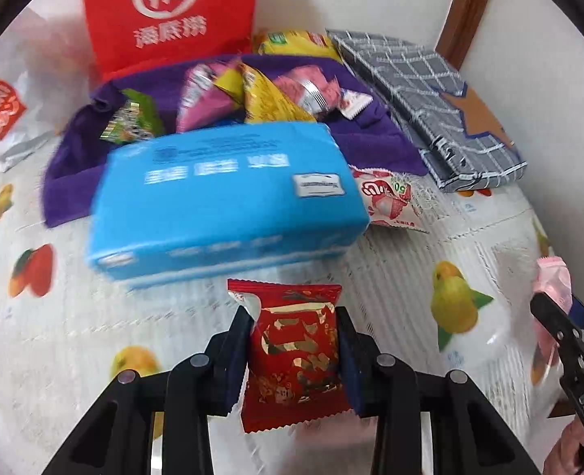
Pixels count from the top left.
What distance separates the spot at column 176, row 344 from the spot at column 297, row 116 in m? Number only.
0.204
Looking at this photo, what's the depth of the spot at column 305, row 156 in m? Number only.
0.139
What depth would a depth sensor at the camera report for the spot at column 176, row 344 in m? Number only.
0.133
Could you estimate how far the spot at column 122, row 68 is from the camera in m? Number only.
0.228
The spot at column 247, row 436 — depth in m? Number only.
0.108
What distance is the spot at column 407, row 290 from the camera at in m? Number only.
0.169
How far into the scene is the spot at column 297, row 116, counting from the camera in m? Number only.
0.207
